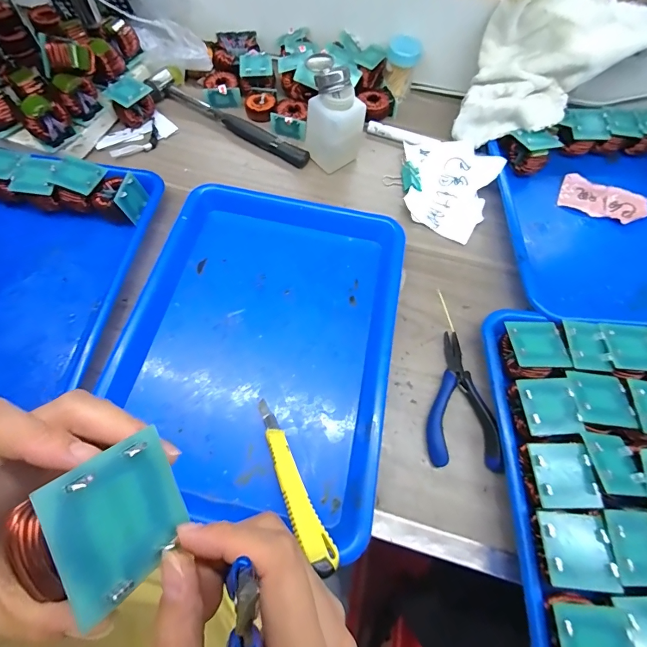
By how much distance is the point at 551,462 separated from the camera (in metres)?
0.304

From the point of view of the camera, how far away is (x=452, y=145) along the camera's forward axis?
495 mm

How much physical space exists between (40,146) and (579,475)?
0.658m

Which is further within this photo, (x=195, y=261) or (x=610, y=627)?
(x=195, y=261)

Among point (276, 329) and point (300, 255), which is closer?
point (276, 329)

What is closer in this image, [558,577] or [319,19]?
[558,577]

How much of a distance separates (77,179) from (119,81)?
181 millimetres

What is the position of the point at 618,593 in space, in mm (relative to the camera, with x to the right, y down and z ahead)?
(198, 181, 276)

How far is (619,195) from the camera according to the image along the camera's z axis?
49.2 cm

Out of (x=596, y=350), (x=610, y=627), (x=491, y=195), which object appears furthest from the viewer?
(x=491, y=195)

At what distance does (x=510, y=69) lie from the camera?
45.7 cm

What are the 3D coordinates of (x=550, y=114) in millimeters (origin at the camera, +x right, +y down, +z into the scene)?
(283, -264, 460)

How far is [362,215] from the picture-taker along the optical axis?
41.7cm

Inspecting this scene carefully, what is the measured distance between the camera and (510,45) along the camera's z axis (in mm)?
456

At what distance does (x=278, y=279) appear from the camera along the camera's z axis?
1.334 feet

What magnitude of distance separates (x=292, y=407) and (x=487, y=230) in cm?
31.6

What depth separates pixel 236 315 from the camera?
1.263 feet

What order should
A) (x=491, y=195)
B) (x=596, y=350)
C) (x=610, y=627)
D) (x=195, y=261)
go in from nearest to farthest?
1. (x=610, y=627)
2. (x=596, y=350)
3. (x=195, y=261)
4. (x=491, y=195)

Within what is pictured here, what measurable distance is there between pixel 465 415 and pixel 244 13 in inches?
24.12

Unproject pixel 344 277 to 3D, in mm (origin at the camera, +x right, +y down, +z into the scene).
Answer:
(22, -53, 412)

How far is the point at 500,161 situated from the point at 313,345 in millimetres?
338

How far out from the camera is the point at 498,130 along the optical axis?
1.575 ft

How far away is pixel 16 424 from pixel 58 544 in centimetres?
4.2
